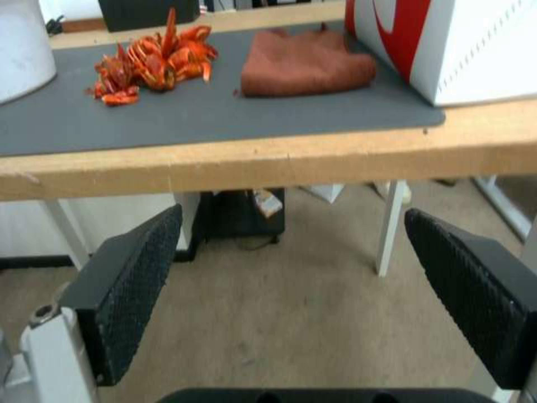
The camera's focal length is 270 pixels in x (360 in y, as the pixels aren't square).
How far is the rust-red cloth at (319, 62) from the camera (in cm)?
30.7
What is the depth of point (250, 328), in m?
1.041
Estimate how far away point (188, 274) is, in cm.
121.2
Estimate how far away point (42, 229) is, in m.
1.269
